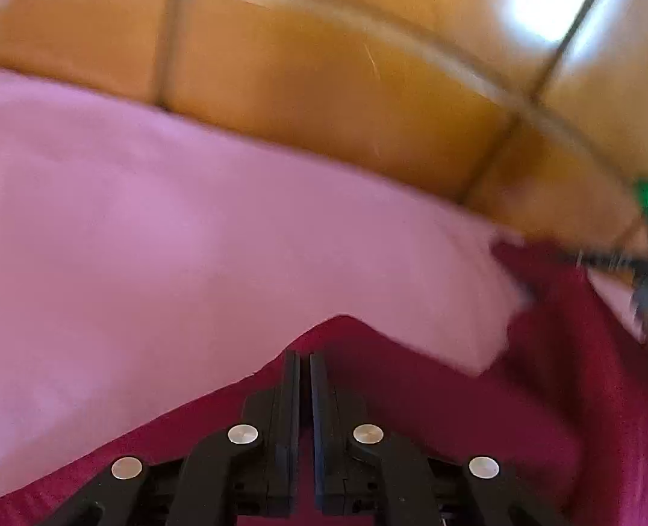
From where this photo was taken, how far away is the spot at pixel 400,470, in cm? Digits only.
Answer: 6.5
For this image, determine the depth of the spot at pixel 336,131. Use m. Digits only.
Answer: 0.441
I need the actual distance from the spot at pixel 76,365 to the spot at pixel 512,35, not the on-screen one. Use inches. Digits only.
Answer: 19.9
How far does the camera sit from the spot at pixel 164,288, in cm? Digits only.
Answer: 19.2
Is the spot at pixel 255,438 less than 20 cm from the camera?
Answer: yep
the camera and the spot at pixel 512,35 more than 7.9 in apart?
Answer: yep
